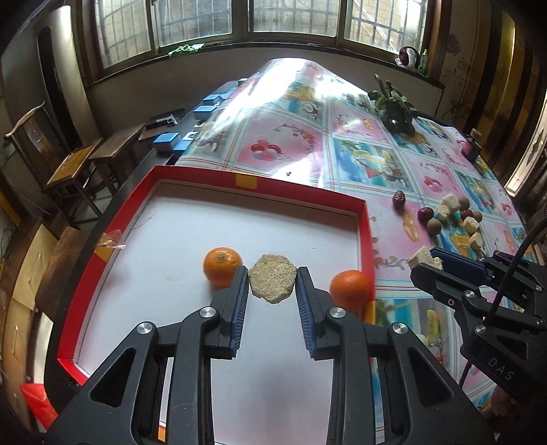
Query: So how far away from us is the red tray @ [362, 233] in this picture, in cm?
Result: 20.9
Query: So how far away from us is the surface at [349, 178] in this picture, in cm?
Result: 28.3
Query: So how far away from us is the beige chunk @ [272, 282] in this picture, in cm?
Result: 10.9
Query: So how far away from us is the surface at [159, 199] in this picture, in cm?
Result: 23.5
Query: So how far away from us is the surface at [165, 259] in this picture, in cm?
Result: 18.8
